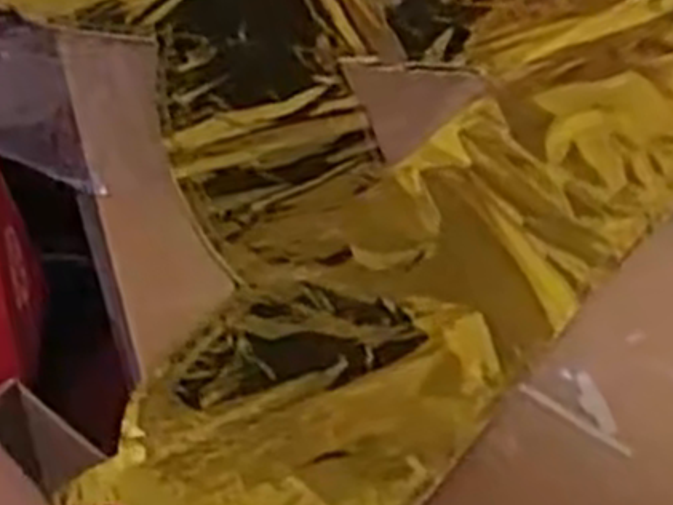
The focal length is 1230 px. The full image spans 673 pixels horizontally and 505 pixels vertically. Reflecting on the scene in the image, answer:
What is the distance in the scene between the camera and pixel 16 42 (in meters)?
0.621

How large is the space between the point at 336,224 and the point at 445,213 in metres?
0.048

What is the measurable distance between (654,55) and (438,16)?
0.107 m

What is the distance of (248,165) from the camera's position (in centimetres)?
56.7

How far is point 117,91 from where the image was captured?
1.888 ft

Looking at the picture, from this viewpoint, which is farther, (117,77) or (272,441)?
(117,77)

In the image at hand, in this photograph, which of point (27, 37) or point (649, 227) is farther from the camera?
point (27, 37)

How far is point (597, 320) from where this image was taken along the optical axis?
0.522m

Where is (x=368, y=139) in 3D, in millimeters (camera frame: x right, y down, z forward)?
(15, -53, 580)

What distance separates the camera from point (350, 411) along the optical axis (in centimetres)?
48.8

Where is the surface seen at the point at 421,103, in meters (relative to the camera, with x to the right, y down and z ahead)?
(0.040, -0.071, 0.592)

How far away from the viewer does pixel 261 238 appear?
0.544 m

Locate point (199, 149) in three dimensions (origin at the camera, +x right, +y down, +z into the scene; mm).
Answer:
(-64, -48, 570)

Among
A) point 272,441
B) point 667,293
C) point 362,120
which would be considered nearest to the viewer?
point 272,441

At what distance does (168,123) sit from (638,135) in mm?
220

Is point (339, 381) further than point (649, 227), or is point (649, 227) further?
point (649, 227)

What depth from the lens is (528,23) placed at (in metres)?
0.640

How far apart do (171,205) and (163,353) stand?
75 millimetres

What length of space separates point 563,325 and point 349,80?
0.163 metres

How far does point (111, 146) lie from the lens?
55.5 cm

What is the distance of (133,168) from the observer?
55.4cm

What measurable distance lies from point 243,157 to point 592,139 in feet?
0.538

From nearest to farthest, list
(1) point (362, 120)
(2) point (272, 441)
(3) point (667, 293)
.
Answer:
(2) point (272, 441), (3) point (667, 293), (1) point (362, 120)
